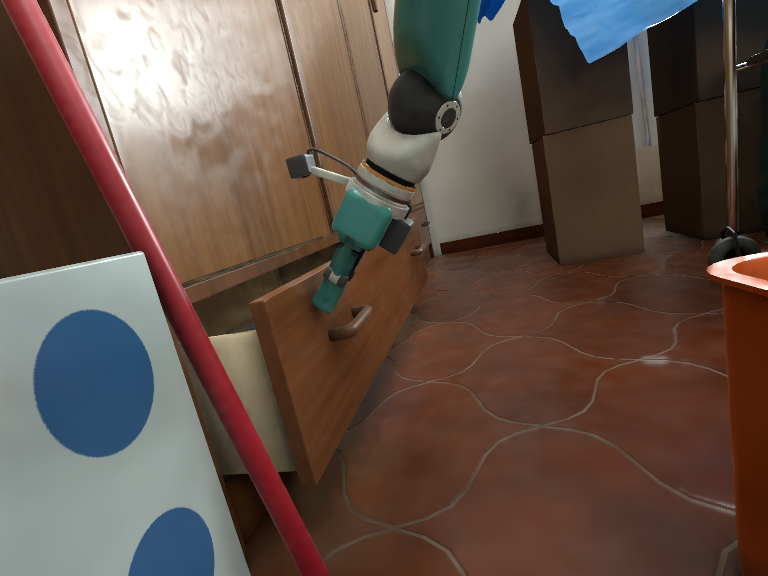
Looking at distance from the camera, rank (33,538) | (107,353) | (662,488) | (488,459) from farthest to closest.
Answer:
(488,459)
(662,488)
(107,353)
(33,538)

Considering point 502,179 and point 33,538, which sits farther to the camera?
point 502,179

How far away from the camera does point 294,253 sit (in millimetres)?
707

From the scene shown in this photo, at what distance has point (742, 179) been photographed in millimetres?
1370

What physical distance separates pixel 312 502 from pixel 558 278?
110.0 centimetres

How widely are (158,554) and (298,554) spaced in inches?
5.06

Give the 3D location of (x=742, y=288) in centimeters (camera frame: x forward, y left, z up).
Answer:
(26.1, -22.3, 0.0)

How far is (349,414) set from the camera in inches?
21.54

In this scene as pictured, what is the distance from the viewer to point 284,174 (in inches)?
28.30

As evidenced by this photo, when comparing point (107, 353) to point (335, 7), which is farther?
point (335, 7)

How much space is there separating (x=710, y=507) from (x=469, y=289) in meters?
1.09

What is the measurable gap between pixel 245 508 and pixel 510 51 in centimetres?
231.6

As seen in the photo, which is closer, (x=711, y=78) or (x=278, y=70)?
(x=278, y=70)

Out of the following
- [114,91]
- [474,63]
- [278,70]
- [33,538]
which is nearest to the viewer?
[33,538]

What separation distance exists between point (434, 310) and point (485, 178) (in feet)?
4.07

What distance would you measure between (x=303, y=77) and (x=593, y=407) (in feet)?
2.70

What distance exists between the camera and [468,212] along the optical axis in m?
2.35

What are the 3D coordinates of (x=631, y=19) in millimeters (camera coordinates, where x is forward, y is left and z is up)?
(1145, -677, 734)

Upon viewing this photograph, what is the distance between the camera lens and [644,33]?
71.79 inches

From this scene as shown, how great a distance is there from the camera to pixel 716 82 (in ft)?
4.33

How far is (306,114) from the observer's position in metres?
0.84

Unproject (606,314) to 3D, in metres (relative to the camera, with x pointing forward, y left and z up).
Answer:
(0.968, -0.514, -0.061)

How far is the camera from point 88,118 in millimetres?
322
